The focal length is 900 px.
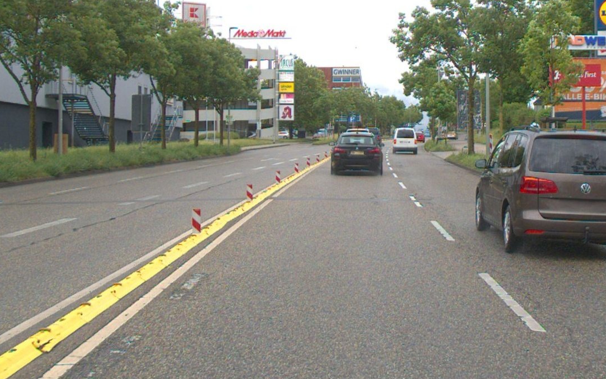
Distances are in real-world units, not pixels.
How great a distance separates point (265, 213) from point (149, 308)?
8954 mm

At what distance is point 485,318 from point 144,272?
3768mm

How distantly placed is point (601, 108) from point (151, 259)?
51171 mm

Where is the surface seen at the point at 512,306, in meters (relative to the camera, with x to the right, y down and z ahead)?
(1.84, 0.97, 7.87)

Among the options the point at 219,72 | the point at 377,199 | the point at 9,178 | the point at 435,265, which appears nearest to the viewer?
the point at 435,265

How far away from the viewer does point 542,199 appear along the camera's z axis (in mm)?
10742

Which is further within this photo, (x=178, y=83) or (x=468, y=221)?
(x=178, y=83)

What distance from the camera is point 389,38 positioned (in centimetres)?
4626

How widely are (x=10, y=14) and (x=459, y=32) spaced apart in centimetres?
2015

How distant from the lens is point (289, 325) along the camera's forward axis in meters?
7.16

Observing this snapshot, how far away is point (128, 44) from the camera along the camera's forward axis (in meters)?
47.2

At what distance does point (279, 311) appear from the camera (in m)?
7.68

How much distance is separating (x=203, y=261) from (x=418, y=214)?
6.84 metres

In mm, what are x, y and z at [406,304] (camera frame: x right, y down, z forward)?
(913, 966, 8008)

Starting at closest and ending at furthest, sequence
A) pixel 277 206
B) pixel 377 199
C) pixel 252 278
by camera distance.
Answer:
pixel 252 278 → pixel 277 206 → pixel 377 199

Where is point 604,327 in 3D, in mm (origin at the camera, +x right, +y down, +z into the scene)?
(2381, 1047, 7075)

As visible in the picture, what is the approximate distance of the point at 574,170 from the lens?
10753mm

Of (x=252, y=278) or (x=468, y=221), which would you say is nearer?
(x=252, y=278)

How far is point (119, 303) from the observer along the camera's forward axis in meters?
8.14

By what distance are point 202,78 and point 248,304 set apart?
5688cm

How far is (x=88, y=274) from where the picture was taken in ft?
32.4

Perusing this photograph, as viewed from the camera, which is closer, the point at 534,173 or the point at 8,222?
the point at 534,173

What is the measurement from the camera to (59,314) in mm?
7703
